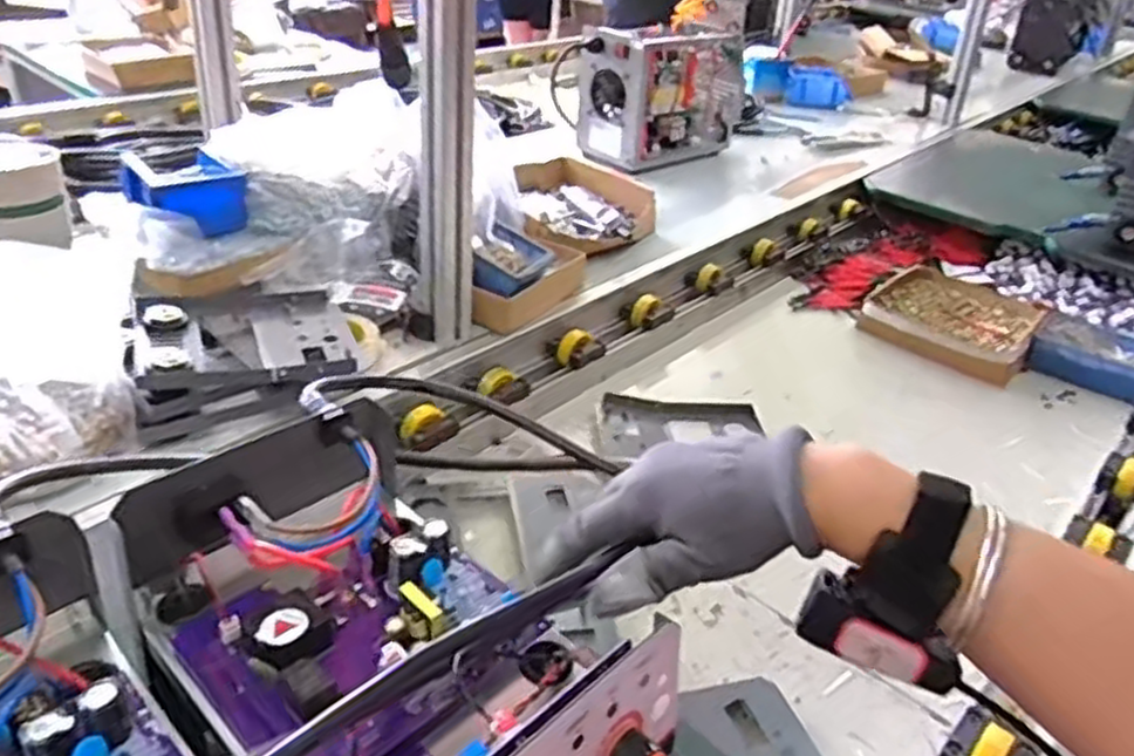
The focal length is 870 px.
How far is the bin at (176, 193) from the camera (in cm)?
100.8
